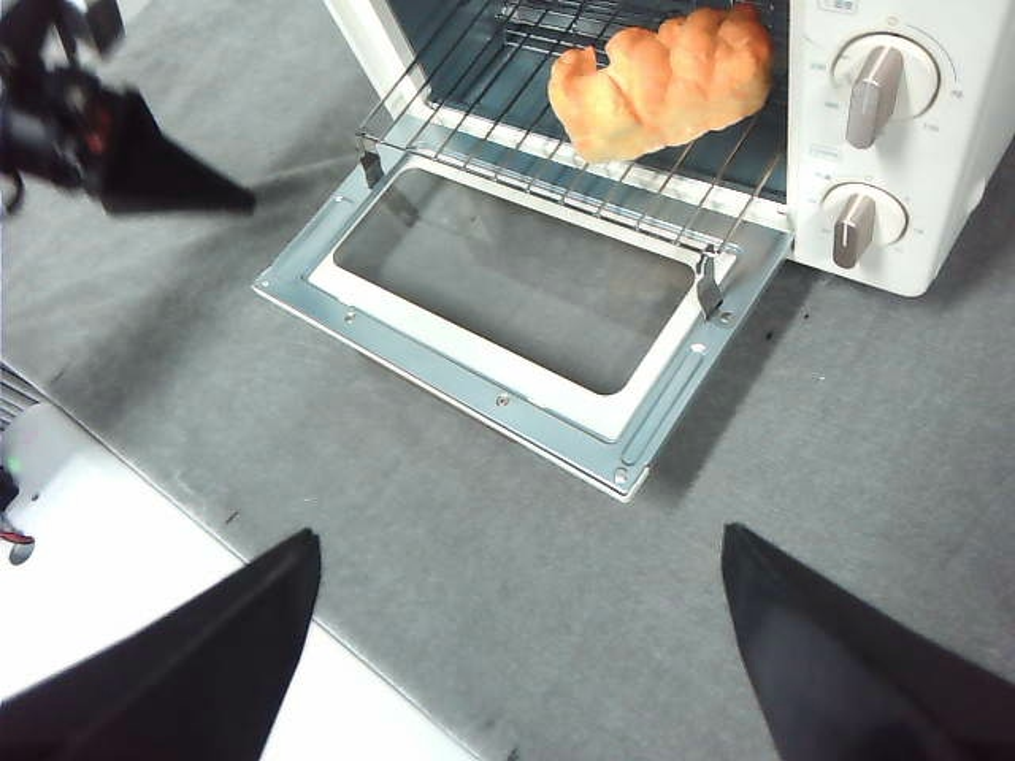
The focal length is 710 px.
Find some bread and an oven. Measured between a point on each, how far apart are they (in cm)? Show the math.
Bread: pixel (665, 81), depth ~ 33.6 cm
Oven: pixel (888, 143), depth ~ 28.0 cm
Gap across the image ~ 8.9 cm
Depth gap = 33.6 - 28.0 = 5.6 cm
Distance = sqrt(gap across the image**2 + depth gap**2) = sqrt(8.9**2 + 5.6**2) = 10.5 cm
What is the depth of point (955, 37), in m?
0.232
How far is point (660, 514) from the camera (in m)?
0.361
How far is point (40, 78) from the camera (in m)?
0.376
